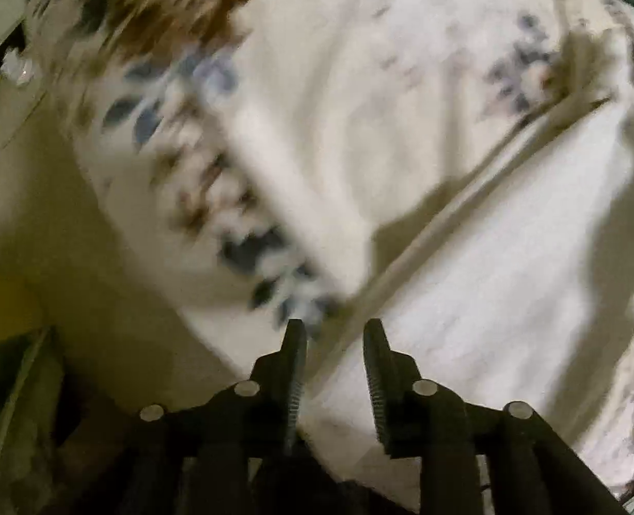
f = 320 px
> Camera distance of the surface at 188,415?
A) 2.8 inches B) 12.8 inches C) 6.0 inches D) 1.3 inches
A
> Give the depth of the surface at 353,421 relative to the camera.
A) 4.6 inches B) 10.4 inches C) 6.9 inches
C
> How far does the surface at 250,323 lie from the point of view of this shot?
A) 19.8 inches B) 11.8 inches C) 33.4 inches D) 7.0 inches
D
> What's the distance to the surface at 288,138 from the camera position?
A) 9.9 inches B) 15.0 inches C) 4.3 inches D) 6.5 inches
D
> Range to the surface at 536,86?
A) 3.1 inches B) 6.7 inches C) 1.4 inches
B
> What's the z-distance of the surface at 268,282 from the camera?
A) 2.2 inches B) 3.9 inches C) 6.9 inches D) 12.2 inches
C
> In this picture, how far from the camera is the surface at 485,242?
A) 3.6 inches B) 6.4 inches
B
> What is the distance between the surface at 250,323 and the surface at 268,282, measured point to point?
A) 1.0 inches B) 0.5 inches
A
